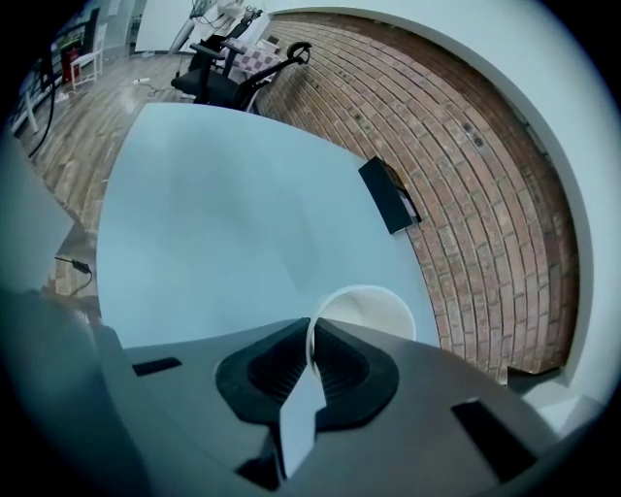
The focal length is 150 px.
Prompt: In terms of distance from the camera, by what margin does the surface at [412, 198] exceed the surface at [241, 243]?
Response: Behind the surface at [241, 243], at a greater camera distance, sits the surface at [412, 198], by 35.1 cm.

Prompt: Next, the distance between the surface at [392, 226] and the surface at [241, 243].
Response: From the surface at [392, 226] to the surface at [241, 243] it is 42.7 cm.

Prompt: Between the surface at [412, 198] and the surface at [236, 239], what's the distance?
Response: The Euclidean distance from the surface at [412, 198] to the surface at [236, 239] measures 65.4 cm.

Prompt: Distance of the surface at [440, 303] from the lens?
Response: The z-distance from the camera to the surface at [440, 303] is 49.3 cm.

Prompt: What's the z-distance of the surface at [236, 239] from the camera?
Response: The surface at [236, 239] sits 17.8 cm from the camera.

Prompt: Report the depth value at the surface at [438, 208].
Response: The depth of the surface at [438, 208] is 46.5 cm.

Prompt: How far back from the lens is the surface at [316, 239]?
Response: Seen from the camera, the surface at [316, 239] lies at a depth of 25.7 cm.

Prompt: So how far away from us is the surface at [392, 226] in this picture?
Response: From the viewpoint of this photo, the surface at [392, 226] is 42.8 cm away.

